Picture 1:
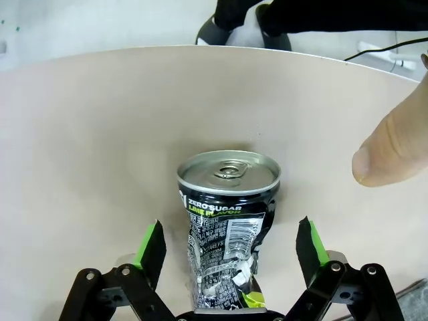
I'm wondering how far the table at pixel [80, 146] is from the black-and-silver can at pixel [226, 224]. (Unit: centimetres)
9.5 centimetres
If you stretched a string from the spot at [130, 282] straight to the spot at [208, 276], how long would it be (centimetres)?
4.9 centimetres
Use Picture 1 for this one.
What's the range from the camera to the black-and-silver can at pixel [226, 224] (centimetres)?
10.4 centimetres
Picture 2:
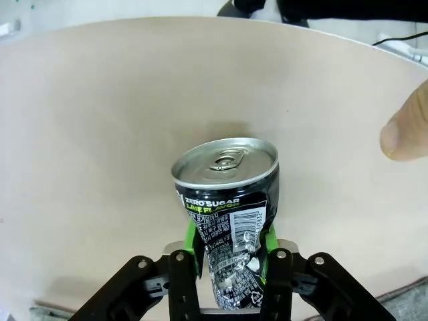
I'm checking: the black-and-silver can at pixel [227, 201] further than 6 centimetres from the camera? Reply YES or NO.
YES
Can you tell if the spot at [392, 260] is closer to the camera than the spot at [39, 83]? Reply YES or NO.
NO
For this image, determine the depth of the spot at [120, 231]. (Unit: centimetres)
16.3 centimetres
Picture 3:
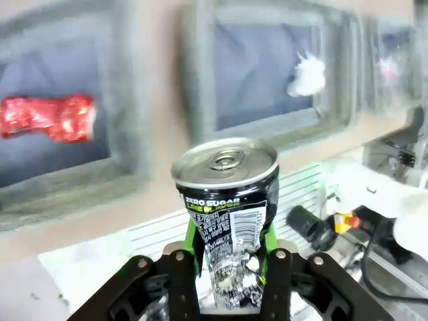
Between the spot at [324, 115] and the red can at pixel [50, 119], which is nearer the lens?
The red can at pixel [50, 119]
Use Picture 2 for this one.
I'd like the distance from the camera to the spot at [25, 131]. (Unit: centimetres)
12.6 centimetres
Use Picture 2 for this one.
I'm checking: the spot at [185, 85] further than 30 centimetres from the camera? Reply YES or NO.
NO
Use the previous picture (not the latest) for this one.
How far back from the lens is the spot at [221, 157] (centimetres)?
12.1 centimetres
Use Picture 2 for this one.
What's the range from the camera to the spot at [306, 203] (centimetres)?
16.5 centimetres
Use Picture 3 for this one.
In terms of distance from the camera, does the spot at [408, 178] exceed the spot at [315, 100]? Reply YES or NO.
YES
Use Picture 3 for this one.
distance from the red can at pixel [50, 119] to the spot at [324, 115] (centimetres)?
44.1 centimetres
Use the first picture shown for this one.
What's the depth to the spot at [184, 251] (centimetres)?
16.2 centimetres
